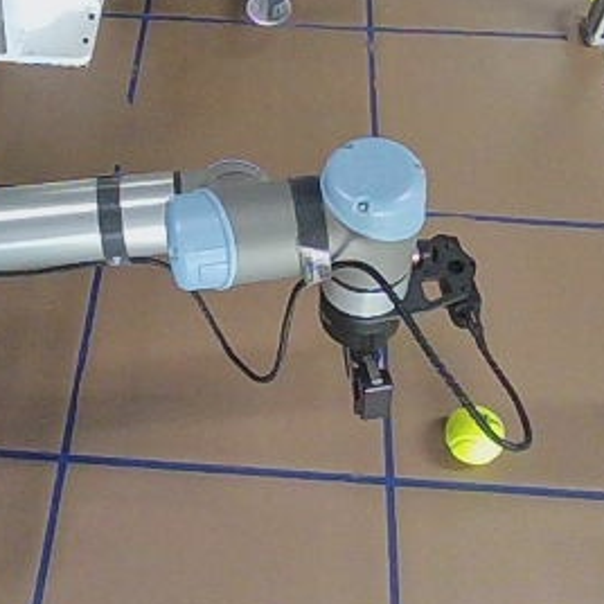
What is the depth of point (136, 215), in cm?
72.4
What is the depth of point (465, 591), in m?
0.934
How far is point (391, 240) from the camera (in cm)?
60.1
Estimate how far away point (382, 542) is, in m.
0.964
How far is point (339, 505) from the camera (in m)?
0.986
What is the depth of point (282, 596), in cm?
93.0
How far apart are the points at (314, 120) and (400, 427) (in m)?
0.522
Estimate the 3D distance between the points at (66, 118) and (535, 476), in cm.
86.0
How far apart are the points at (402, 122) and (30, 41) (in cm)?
64.0
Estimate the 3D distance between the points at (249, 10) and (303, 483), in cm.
84.0
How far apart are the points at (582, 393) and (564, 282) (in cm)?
16.7
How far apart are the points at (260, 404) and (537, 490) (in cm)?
34.8
